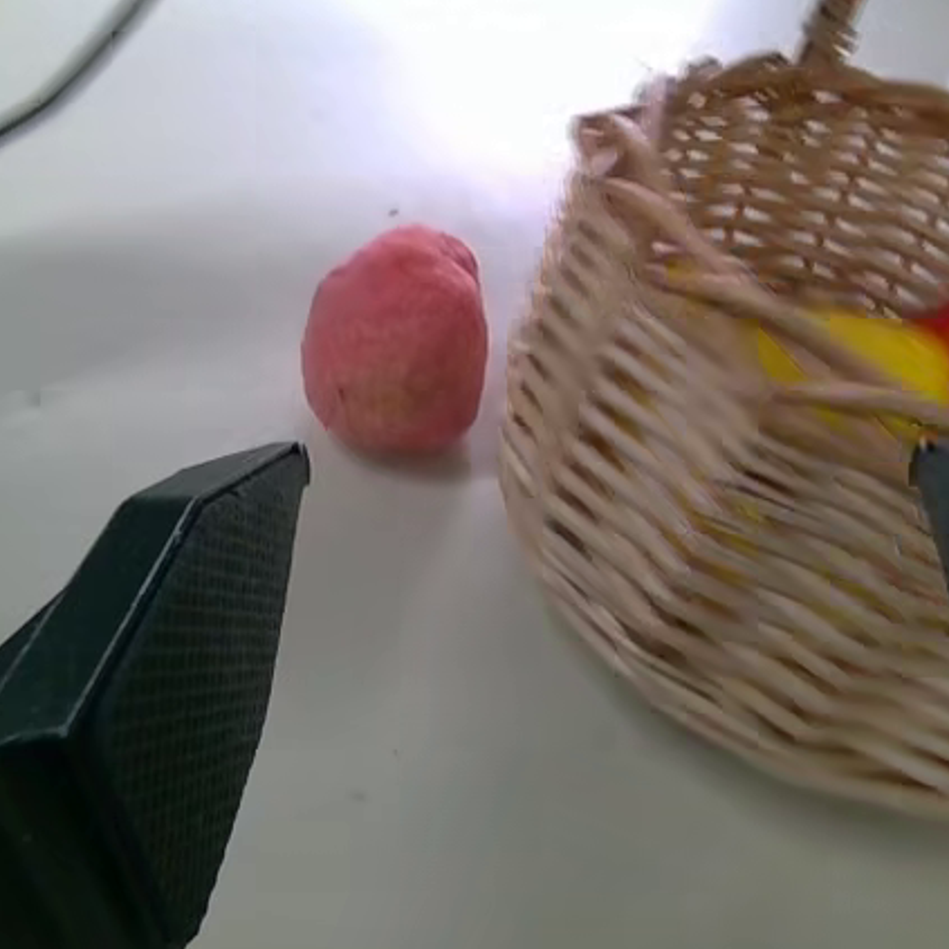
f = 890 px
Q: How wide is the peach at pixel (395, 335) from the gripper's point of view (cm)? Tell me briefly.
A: Approximately 5.2 cm.
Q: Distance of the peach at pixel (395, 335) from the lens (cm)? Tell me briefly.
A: 24.1 cm or so.
